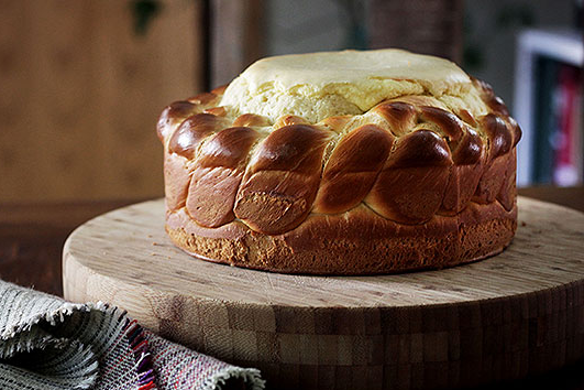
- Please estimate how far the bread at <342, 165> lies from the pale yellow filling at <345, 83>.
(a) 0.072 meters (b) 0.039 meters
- a
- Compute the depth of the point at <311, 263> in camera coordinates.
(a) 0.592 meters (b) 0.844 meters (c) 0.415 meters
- b
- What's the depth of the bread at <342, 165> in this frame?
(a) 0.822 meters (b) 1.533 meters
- a
